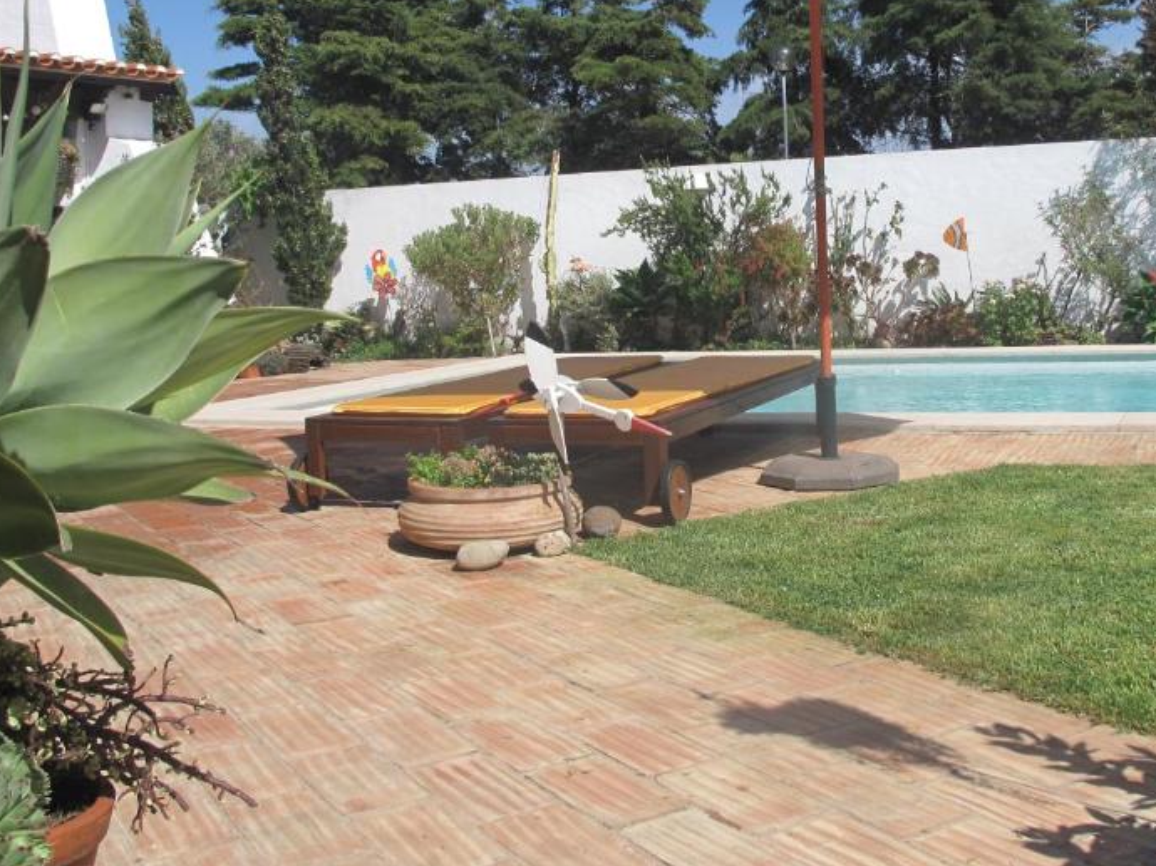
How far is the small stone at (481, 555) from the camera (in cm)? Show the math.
Edge pixels: (454, 557), (509, 553)
Actual size ≈ 27.5 cm
Size in the image = √((509 - 454)² + (557 - 553)²) = 55 px
Focal length ≈ 1230 px
Depth = focal length · actual size / size in the image = 1230 · 27.5 / 55 = 615.0 cm
